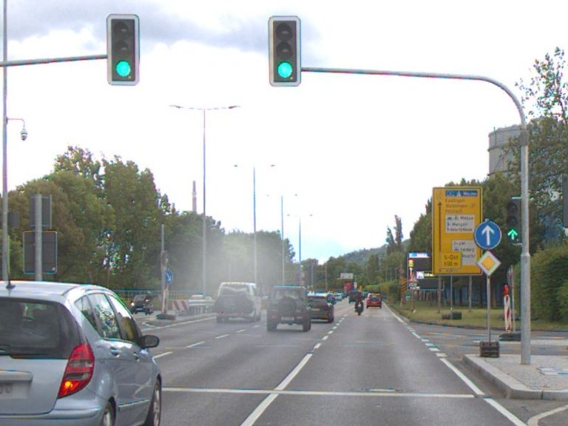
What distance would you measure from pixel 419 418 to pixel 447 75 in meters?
11.1

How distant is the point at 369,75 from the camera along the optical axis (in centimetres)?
2451

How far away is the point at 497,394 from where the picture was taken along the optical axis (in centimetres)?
1869

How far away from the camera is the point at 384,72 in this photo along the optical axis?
80.3 ft

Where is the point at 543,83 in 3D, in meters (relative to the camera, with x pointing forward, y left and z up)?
(68.73, -15.01, 7.15)

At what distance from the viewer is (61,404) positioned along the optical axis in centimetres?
931

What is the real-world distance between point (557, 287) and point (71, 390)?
4738 centimetres

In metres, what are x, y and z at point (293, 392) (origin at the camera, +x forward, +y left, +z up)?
(18.76, -0.16, -2.69)

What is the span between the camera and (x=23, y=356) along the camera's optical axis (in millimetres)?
9365

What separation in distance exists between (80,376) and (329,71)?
1590cm

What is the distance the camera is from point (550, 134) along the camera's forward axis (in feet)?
221

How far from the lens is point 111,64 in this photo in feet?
80.5

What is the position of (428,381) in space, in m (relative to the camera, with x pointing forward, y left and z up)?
(21.04, -2.57, -2.87)

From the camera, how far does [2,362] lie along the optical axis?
365 inches

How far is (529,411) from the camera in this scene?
15753 millimetres

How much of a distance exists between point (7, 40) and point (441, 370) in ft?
68.4
